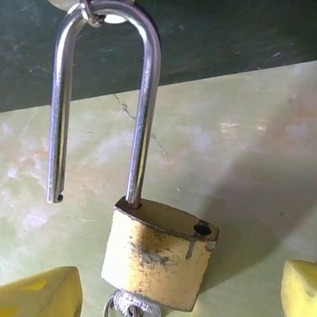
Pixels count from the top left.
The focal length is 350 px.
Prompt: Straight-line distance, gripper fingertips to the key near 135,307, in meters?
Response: 0.027 m

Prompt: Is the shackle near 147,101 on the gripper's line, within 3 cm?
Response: no

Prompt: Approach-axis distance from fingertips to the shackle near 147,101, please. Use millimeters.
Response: 12 mm

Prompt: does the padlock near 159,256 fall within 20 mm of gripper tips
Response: yes

